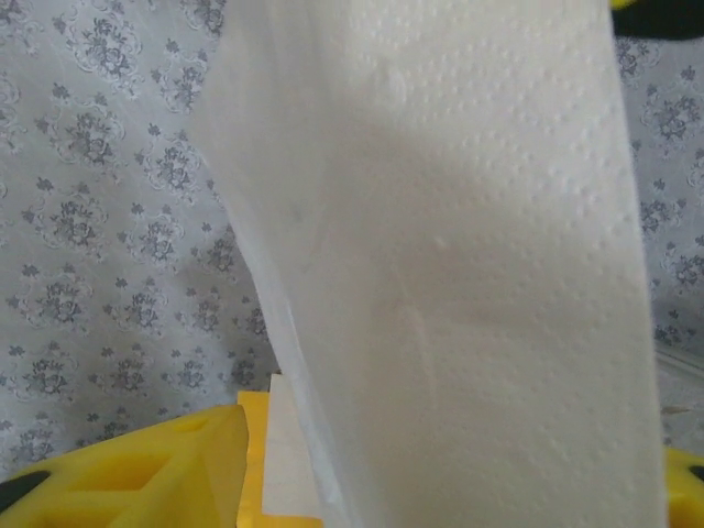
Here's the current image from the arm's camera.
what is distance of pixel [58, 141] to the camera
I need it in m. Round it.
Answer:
0.40
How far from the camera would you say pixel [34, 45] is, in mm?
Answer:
367
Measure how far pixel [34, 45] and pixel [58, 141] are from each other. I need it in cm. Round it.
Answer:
8
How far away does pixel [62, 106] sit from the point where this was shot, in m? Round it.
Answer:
0.39
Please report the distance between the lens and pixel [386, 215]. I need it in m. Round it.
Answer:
0.06
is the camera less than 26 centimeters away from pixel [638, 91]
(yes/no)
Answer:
No.
